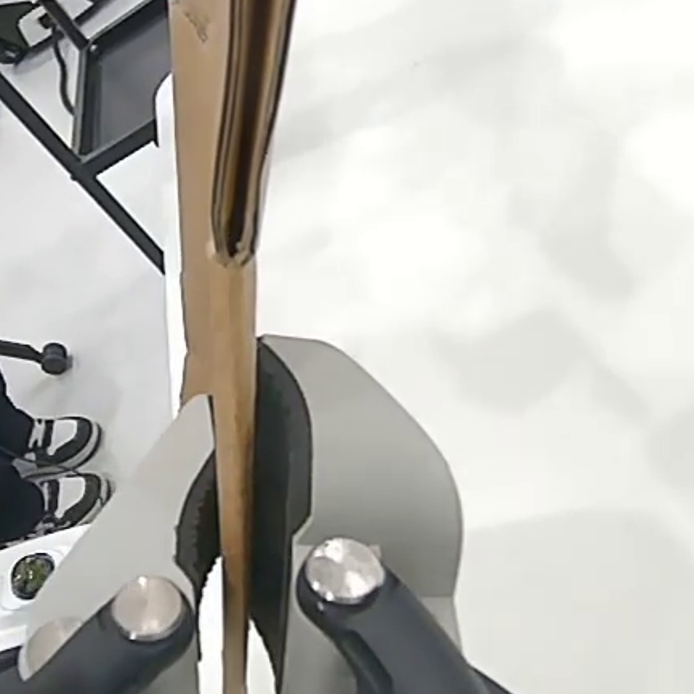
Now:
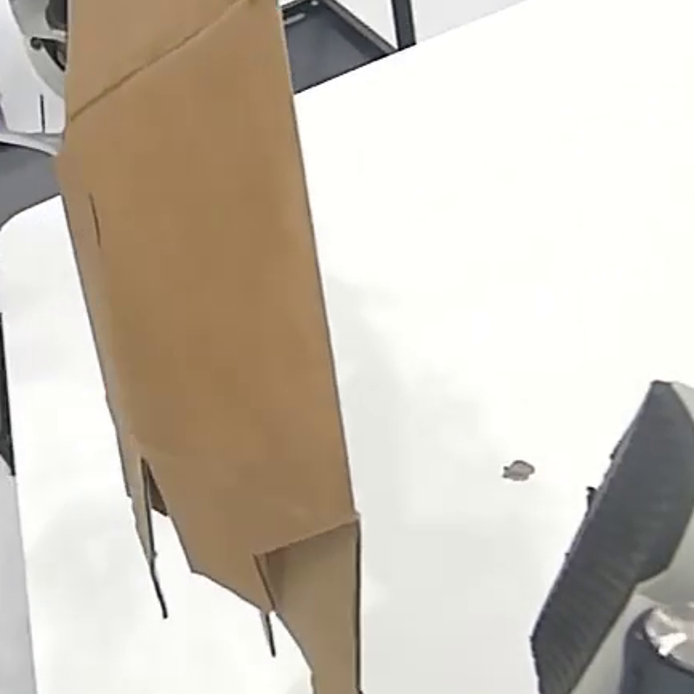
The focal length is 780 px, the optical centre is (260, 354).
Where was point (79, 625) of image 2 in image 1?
hidden
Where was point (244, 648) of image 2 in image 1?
hidden
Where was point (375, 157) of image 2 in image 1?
out of view
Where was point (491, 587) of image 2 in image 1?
out of view
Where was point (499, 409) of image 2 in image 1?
out of view
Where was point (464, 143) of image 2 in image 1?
out of view
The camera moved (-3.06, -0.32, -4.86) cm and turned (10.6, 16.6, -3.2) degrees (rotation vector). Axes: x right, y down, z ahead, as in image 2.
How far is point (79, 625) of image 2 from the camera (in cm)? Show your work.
Same point in image 1: hidden, so can't triangulate
Depth by eye ≈ 37.7 cm
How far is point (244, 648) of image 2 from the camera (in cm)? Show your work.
Same point in image 1: hidden, so can't triangulate
Depth by eye ≈ 34.6 cm
